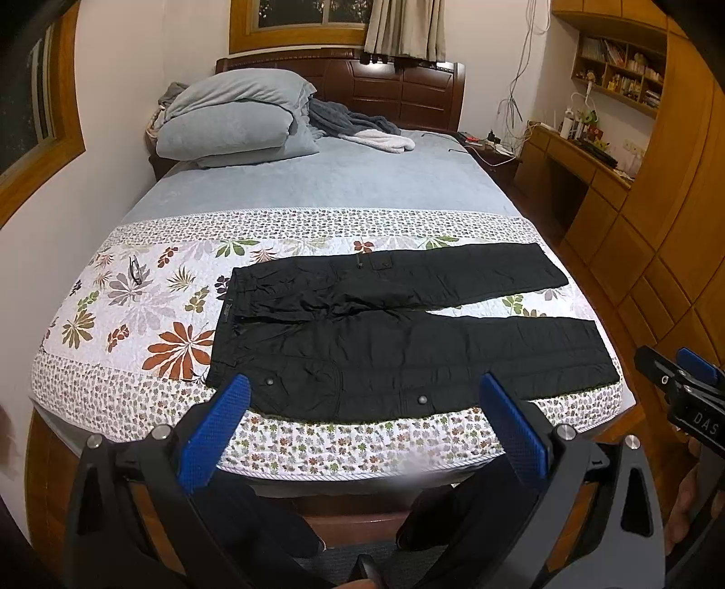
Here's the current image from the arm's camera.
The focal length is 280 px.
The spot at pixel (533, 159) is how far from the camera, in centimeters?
186.2
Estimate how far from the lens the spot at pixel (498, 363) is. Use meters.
0.531
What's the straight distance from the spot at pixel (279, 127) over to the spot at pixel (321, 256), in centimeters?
75.7
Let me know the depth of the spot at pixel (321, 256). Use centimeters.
74.9
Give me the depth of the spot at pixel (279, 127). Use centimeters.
103.7
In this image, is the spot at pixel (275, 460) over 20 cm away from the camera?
Yes
